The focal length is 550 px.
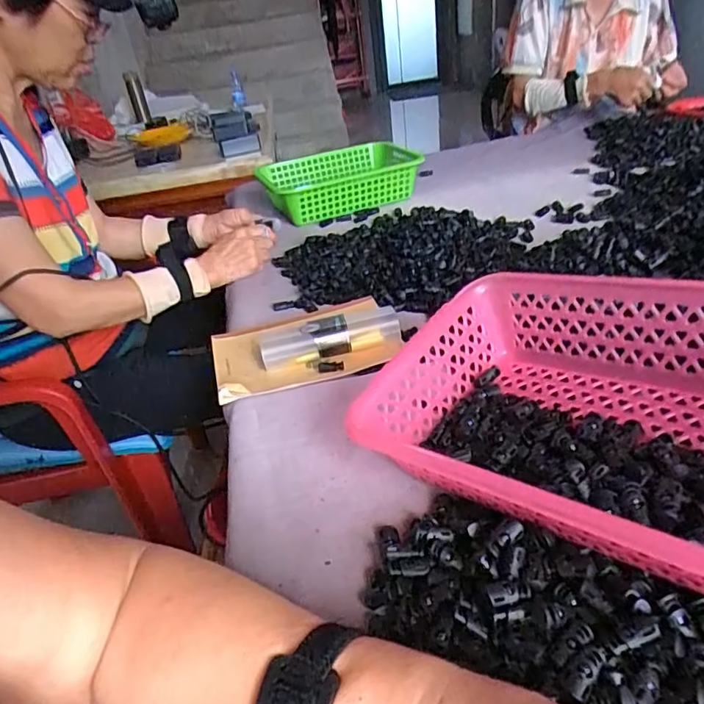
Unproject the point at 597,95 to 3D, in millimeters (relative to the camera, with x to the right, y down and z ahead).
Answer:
(562, -585, 1247)

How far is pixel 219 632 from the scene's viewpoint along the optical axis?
0.278 meters

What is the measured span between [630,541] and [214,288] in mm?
721

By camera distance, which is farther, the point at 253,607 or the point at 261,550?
the point at 261,550

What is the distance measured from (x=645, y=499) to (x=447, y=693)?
0.160 m

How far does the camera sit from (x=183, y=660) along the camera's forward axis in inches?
10.63

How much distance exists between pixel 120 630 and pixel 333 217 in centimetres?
84.0

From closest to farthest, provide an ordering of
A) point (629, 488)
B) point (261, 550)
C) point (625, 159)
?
point (629, 488)
point (261, 550)
point (625, 159)

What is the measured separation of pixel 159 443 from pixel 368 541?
1.781 ft

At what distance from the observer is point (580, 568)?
0.314 metres

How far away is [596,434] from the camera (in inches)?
15.16

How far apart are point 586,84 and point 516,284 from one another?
1005mm

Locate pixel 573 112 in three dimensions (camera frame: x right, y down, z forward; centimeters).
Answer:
(54.3, -58.7, 133.9)

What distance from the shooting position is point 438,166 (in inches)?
48.08

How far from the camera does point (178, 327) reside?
2.671ft

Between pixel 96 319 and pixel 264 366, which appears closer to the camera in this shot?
pixel 264 366

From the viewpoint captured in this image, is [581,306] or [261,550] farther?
[581,306]

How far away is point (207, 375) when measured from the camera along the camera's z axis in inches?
34.01

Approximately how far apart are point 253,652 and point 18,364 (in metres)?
0.635

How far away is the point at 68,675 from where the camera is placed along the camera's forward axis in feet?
0.909

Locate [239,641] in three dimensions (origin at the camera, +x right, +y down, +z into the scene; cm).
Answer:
(-5.6, 14.5, 27.3)

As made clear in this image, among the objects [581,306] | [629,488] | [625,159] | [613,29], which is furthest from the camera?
[613,29]

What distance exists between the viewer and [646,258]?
0.537 meters
